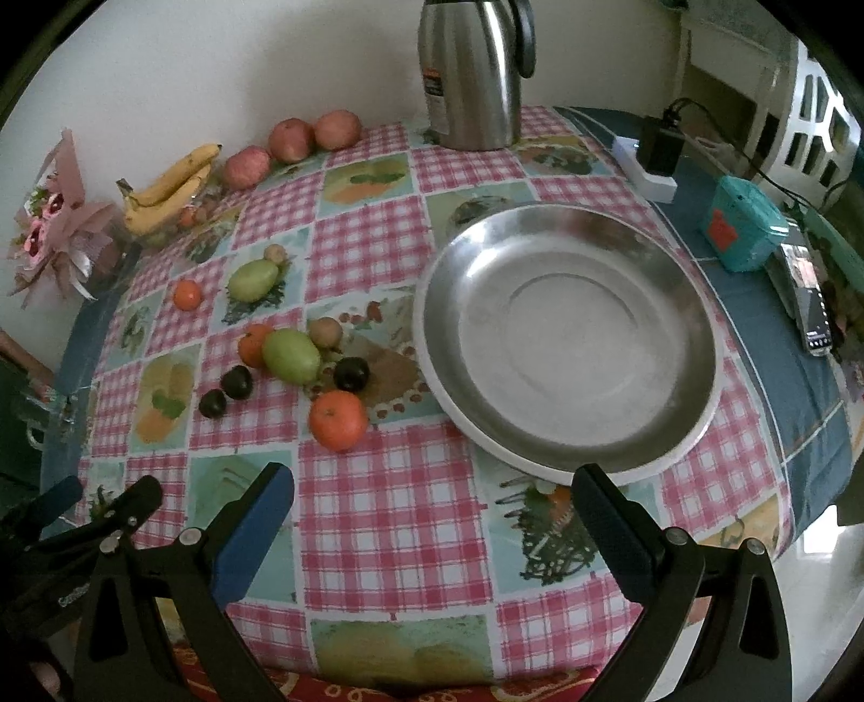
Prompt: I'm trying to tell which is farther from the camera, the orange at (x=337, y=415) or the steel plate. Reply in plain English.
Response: As for the orange at (x=337, y=415) and the steel plate, the farther away is the steel plate.

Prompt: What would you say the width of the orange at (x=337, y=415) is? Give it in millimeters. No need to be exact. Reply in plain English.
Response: In reality, the orange at (x=337, y=415) is 38 mm wide.

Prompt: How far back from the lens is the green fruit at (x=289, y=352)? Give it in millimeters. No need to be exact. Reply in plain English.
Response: In camera coordinates, the green fruit at (x=289, y=352) has a depth of 221 mm.

